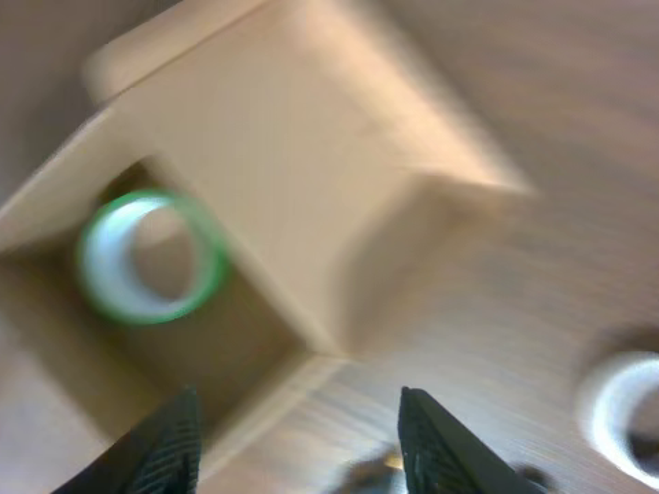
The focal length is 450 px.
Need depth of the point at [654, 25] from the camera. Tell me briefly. Looks like 33.7 cm.
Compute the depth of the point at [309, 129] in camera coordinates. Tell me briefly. Around 27.5 cm.
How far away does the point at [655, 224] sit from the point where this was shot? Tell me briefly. 34.4 cm from the camera.
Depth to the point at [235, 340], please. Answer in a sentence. The camera is 34.7 cm from the point at [235, 340].
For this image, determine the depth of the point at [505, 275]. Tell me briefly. Approximately 34.5 cm.
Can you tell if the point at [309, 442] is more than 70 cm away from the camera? no
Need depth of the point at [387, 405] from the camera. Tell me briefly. Approximately 34.9 cm.
